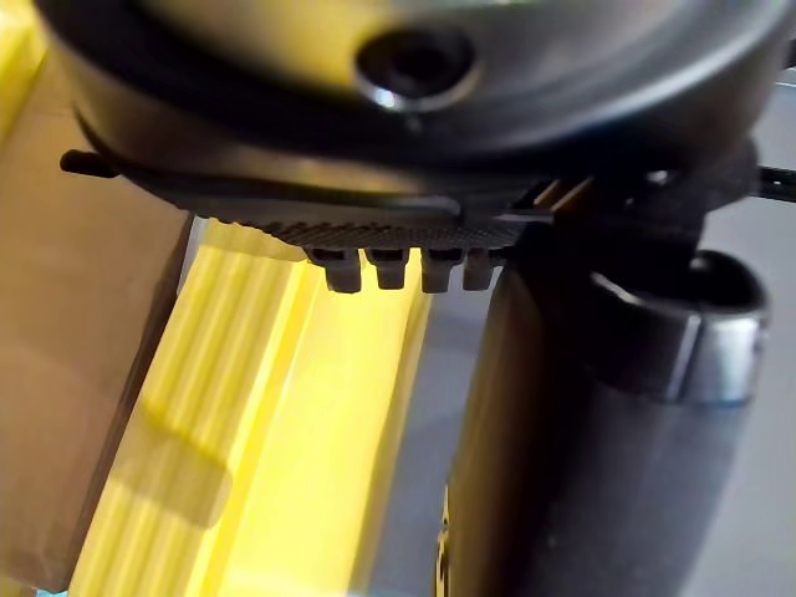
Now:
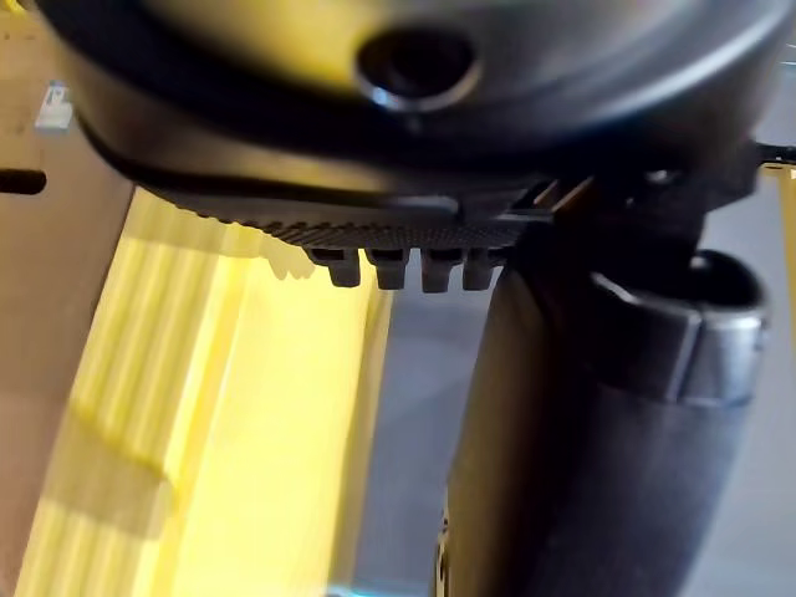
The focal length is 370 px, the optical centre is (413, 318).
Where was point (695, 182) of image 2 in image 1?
on the gripper
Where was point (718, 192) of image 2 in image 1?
on the gripper
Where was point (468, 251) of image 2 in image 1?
on the gripper
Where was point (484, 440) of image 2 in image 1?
on the gripper
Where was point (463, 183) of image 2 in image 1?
on the gripper
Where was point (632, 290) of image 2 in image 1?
on the gripper
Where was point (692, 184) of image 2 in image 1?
on the gripper
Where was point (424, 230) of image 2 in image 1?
on the gripper
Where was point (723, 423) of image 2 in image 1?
on the gripper
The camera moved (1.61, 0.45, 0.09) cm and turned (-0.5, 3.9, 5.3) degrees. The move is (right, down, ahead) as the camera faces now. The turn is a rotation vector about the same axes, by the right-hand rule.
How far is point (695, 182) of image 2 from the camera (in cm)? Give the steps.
Same point in image 1: it moves with the camera, so can't triangulate
Estimated depth: about 5.1 cm
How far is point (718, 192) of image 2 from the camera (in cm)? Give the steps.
Same point in image 1: it moves with the camera, so can't triangulate
Estimated depth: about 5.2 cm
